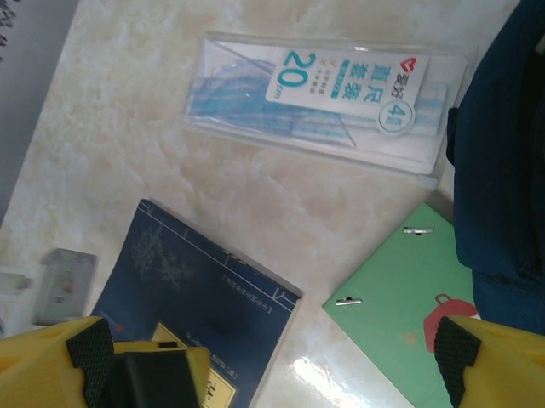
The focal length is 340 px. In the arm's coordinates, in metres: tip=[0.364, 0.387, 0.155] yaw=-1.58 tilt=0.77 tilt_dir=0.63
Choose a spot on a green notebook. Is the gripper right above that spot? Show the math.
Green notebook: at (413, 282)
Going straight down, the gripper lands at: (378, 290)
Error right in the picture ≈ 0.021 m
Error up in the picture ≈ 0.006 m
Picture right, in the arm's axes = (cos(yaw), sin(yaw)) = (cos(-1.58), sin(-1.58)) = (-0.009, -1.000)
Picture up, in the arm's axes = (-sin(yaw), cos(yaw)) = (1.000, -0.009)
Move = error right * picture right + error up * picture up = 0.021 * (-0.009, -1.000) + 0.006 * (1.000, -0.009) = (0.006, -0.021) m
Target = tip + move = (0.364, 0.387) + (0.006, -0.021) = (0.370, 0.366) m
Length of the move = sqrt(0.006^2 + (-0.021)^2) = 0.022 m
Lined up (within 0.02 m)? 0.022 >= 0.02, so no
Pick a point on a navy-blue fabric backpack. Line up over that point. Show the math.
Navy-blue fabric backpack: at (496, 127)
Going straight down, the gripper lands at: (378, 290)
Error right in the picture ≈ 0.064 m
Error up in the picture ≈ 0.076 m
Picture right, in the arm's axes = (cos(yaw), sin(yaw)) = (cos(-1.58), sin(-1.58)) = (-0.009, -1.000)
Picture up, in the arm's axes = (-sin(yaw), cos(yaw)) = (1.000, -0.009)
Move = error right * picture right + error up * picture up = 0.064 * (-0.009, -1.000) + 0.076 * (1.000, -0.009) = (0.075, -0.065) m
Target = tip + move = (0.364, 0.387) + (0.075, -0.065) = (0.439, 0.322) m
Length of the move = sqrt(0.075^2 + (-0.065)^2) = 0.099 m
Lined up before moving (within 0.02 m)? 0.099 >= 0.02, so no
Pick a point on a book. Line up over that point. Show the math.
Book: at (180, 288)
Going straight down, the gripper lands at: (378, 290)
Error right in the picture ≈ -0.168 m
Error up in the picture ≈ -0.007 m
Picture right, in the arm's axes = (cos(yaw), sin(yaw)) = (cos(-1.58), sin(-1.58)) = (-0.009, -1.000)
Picture up, in the arm's axes = (-sin(yaw), cos(yaw)) = (1.000, -0.009)
Move = error right * picture right + error up * picture up = -0.168 * (-0.009, -1.000) + (-0.007) * (1.000, -0.009) = (-0.005, 0.168) m
Target = tip + move = (0.364, 0.387) + (-0.005, 0.168) = (0.359, 0.555) m
Length of the move = sqrt((-0.005)^2 + 0.168^2) = 0.168 m
Lined up before moving (within 0.02 m)? 0.168 >= 0.02, so no
